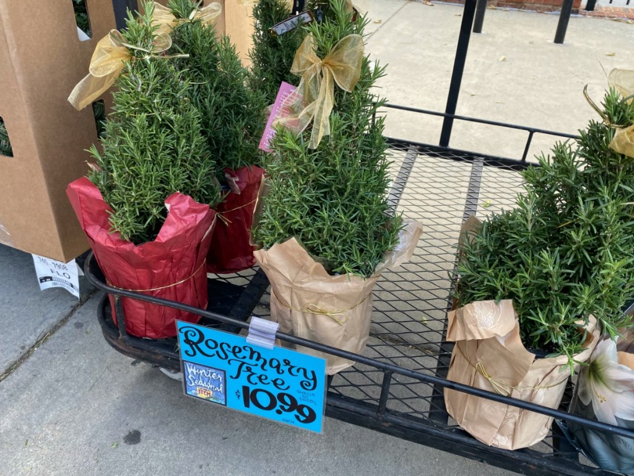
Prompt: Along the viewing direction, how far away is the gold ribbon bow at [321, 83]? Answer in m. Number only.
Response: 0.979

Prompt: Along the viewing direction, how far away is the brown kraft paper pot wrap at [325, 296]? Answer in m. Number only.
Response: 1.008

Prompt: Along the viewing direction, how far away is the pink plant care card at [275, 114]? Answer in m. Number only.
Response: 1.060

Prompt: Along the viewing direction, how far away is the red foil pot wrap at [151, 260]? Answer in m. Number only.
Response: 1.035

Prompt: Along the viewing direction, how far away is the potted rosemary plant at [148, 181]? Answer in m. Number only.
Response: 1.011

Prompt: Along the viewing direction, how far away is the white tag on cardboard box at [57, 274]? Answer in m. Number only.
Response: 1.388

